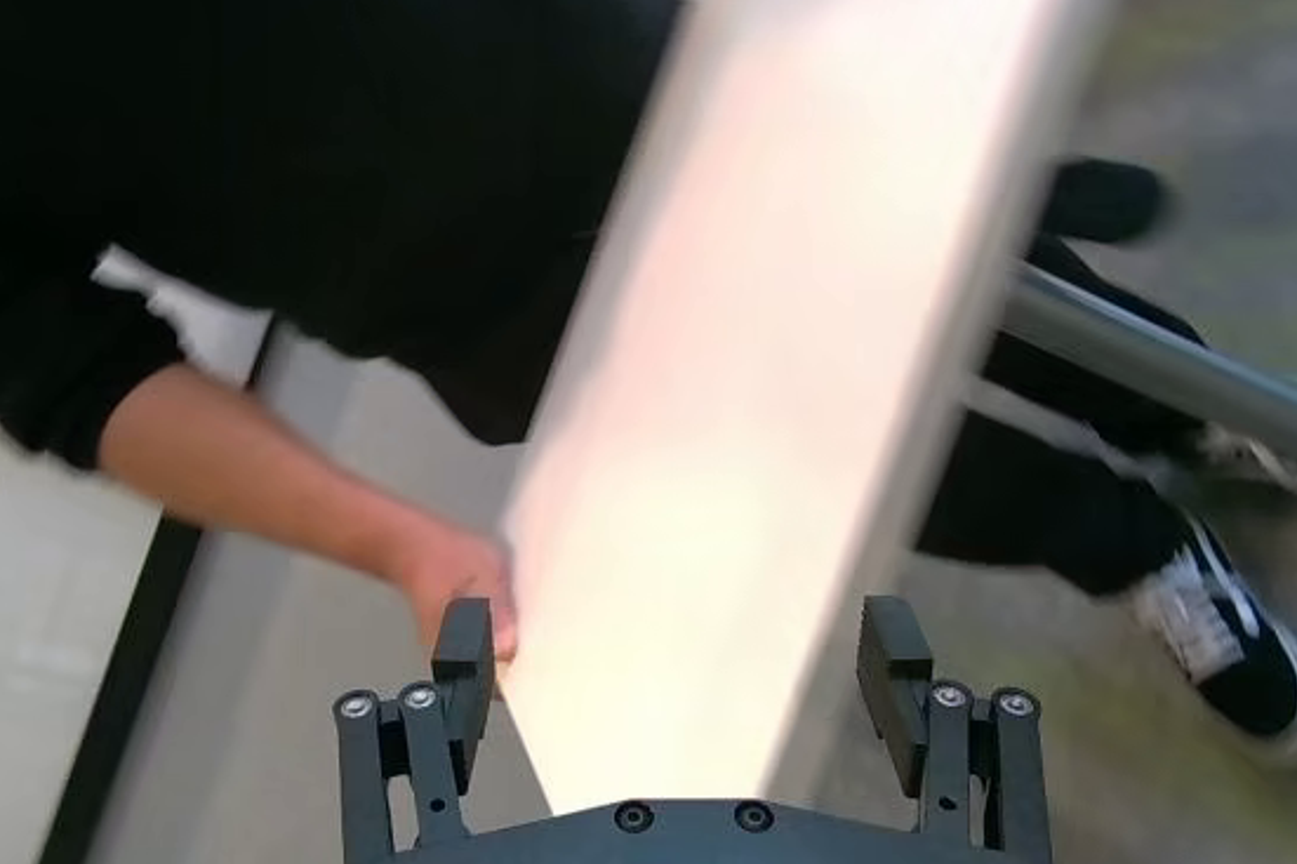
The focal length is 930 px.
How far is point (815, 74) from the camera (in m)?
0.381
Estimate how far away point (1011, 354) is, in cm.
88.6
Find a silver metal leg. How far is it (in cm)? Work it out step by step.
Location: (1065, 321)
Endpoints: (1189, 412), (1215, 354)
Span in the image = √((1215 − 1189)² + (412 − 354)²) = 64 px
True span ≈ 2.6 cm
Depth = focal length × true span ÷ span in the image = 930 × 2.6 ÷ 64 = 37.8 cm
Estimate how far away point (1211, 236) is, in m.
1.120
